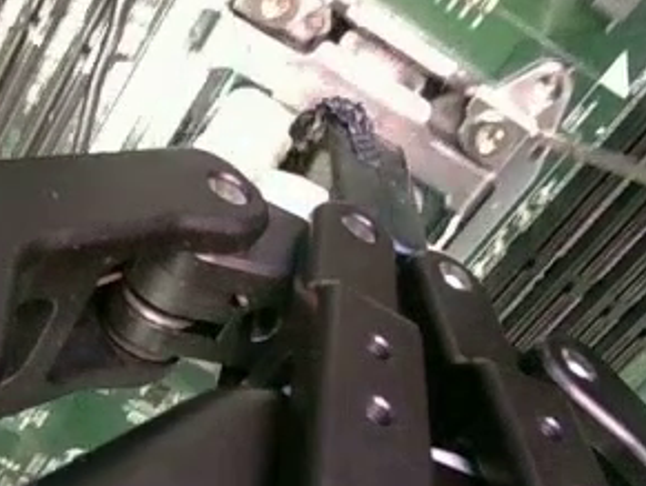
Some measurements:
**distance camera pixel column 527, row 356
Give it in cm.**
13 centimetres.

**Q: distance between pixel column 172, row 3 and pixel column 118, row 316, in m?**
0.07 metres.

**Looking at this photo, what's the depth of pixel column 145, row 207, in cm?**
10 centimetres.

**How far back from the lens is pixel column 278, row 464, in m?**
0.08 metres.

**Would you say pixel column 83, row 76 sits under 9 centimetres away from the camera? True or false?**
False.

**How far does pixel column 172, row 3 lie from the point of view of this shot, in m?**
0.16 metres.

